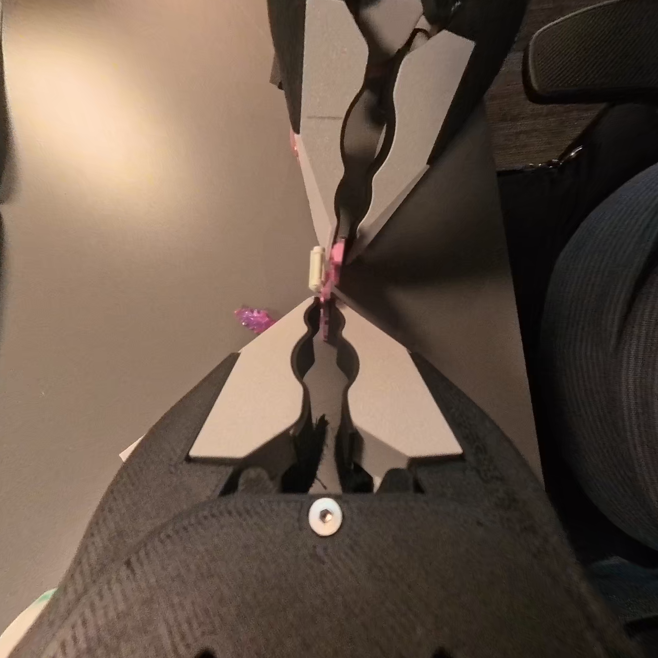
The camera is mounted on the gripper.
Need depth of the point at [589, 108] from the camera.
891 millimeters
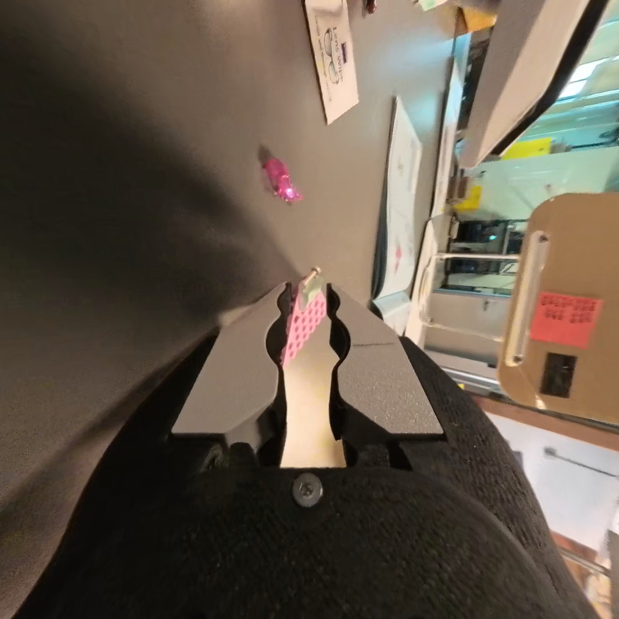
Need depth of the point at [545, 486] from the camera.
4096 millimeters
